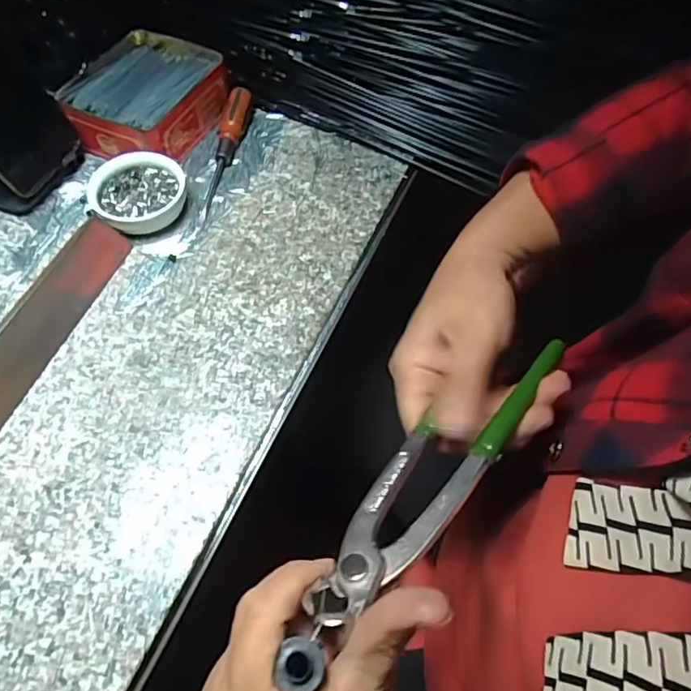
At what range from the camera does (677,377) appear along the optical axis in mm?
251

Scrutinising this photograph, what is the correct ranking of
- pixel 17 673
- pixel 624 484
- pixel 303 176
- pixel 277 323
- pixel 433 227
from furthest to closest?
pixel 433 227
pixel 303 176
pixel 277 323
pixel 17 673
pixel 624 484

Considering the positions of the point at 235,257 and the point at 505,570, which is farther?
the point at 235,257

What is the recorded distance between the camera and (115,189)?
1.455 feet

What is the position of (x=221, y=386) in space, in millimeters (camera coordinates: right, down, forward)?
(-83, 27, 368)

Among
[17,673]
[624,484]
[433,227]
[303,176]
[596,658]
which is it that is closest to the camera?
[596,658]

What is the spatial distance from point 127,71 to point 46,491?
36.5 centimetres

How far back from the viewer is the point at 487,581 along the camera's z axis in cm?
33.6

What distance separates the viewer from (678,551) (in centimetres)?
22.8

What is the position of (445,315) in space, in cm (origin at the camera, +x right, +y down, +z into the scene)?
(5.3, -1.7, 29.9)

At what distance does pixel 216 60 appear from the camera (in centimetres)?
49.4

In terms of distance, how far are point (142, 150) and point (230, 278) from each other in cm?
13.6

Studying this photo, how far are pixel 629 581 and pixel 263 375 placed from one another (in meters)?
0.23

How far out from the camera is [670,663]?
208mm

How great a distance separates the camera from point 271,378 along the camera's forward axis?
374 millimetres

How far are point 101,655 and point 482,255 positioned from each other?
294mm

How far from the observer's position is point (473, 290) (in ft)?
1.01

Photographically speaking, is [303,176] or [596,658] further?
[303,176]

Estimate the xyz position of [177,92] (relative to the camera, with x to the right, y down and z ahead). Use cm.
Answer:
(-14.6, -22.0, 47.6)

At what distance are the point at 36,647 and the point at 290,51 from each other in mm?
503

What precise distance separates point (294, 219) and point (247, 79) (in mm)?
166

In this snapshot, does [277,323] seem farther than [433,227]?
No

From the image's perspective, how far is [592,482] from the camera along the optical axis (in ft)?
0.89
